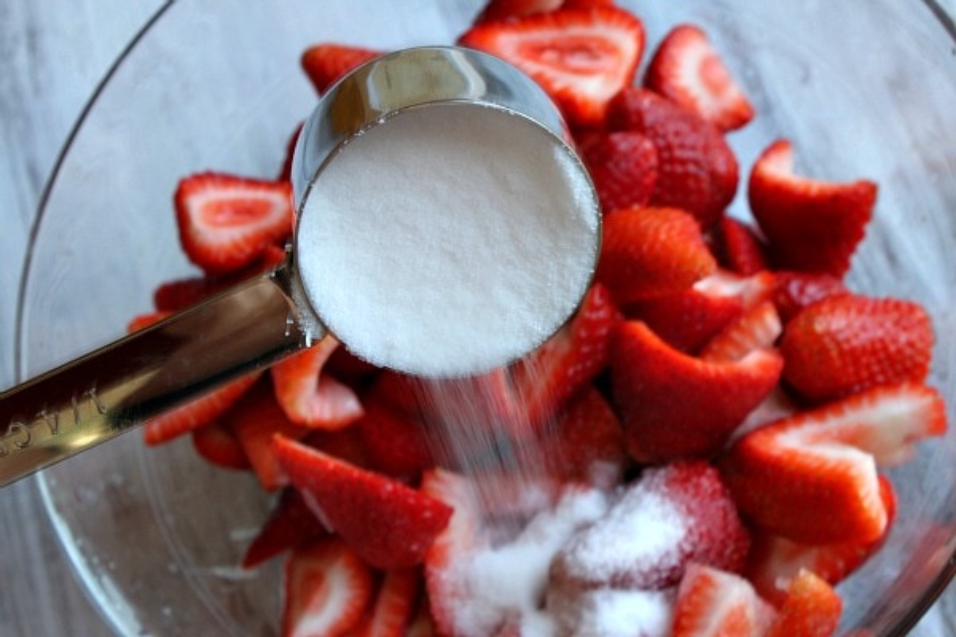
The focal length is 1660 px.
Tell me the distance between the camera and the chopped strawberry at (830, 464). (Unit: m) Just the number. 0.299
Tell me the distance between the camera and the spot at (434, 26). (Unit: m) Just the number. 0.357
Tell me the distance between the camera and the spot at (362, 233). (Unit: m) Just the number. 0.258
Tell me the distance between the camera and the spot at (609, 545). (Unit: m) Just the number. 0.299
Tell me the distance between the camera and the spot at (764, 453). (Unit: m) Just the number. 0.305
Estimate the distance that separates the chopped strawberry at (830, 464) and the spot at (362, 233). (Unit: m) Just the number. 0.100
